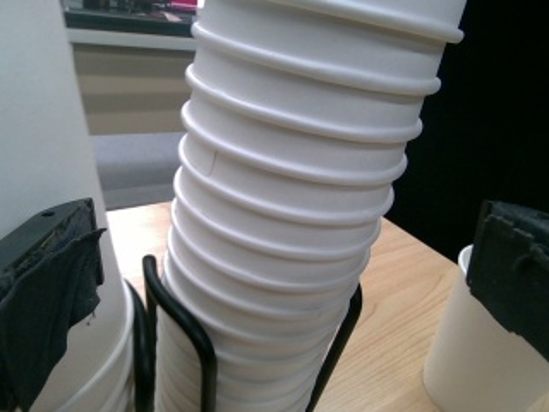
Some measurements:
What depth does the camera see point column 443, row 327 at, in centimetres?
27.4 cm
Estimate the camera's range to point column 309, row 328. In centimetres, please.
14.7 cm
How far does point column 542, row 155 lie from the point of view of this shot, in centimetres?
94.0 cm
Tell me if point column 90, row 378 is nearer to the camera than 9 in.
Yes
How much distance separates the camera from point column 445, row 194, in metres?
1.187 m
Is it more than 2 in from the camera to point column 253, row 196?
Yes
